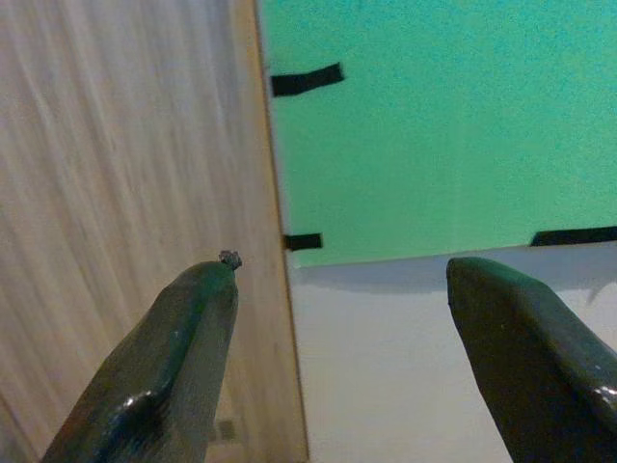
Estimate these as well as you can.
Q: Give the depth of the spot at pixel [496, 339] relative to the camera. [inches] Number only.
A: 3.1
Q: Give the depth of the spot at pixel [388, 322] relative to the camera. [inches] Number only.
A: 18.2
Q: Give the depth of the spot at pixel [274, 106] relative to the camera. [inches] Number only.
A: 13.4
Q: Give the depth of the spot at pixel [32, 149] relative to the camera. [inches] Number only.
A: 20.5
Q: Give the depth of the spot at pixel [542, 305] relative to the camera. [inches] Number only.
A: 2.7
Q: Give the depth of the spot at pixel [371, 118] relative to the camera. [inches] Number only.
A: 13.7
